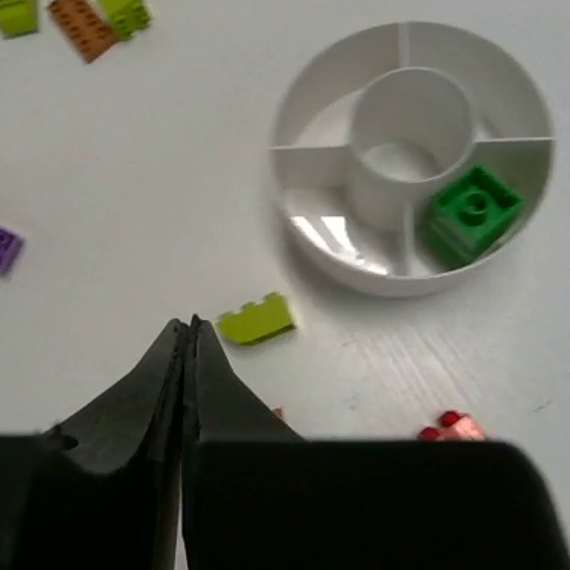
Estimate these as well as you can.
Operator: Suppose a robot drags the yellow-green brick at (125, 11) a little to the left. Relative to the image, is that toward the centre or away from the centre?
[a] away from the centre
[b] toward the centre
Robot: a
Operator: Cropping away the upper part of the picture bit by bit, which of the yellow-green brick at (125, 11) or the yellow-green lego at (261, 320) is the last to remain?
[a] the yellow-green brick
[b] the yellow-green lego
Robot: b
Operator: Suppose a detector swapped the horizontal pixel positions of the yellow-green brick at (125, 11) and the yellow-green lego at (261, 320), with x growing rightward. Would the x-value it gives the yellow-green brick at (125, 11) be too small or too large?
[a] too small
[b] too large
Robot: b
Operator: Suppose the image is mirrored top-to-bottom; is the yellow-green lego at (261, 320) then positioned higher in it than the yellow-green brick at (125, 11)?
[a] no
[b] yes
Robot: b
